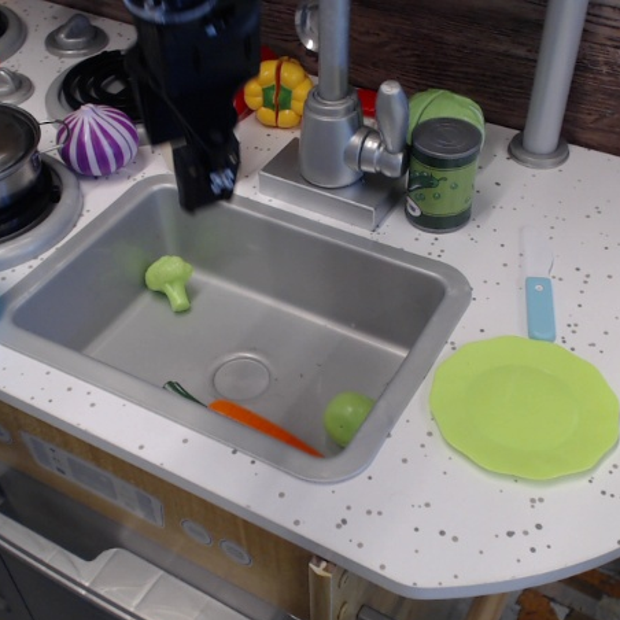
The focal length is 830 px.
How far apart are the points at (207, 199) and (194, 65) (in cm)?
7.3
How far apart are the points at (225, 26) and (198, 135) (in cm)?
4.8
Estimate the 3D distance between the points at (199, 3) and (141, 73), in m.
0.079
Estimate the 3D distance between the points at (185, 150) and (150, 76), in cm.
3.8
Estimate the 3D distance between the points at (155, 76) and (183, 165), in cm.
4.3
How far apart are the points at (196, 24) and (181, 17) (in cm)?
1.4
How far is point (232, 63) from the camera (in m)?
0.379
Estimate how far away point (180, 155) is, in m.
0.380
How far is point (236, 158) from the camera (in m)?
0.393
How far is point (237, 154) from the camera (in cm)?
39.1
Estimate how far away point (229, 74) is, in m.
0.383
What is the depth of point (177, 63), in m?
0.364
